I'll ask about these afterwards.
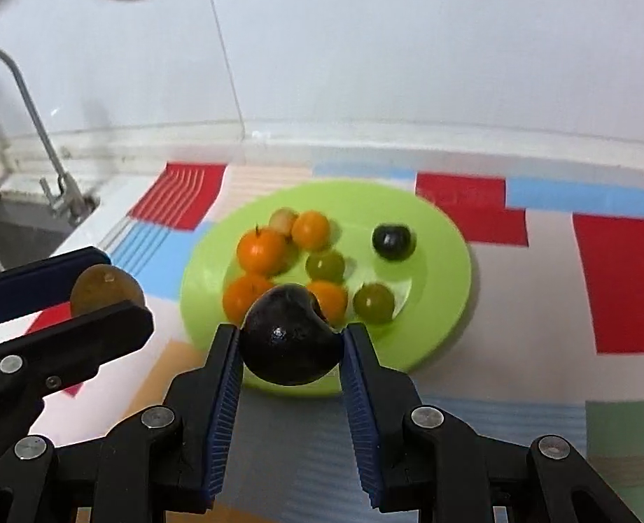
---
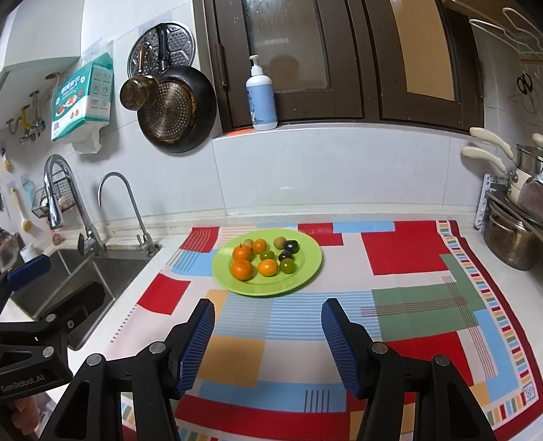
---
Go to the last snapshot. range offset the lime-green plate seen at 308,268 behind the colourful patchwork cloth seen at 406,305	10 cm
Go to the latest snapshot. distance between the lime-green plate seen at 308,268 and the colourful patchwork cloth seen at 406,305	19 cm
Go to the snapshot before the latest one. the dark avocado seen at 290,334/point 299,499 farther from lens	point 299,499
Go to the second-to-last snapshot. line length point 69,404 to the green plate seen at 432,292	28 cm
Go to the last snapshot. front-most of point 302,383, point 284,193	point 302,383
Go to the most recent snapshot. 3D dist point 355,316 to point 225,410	23 cm
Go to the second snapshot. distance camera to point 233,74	50 cm
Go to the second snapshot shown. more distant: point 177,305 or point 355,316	point 177,305
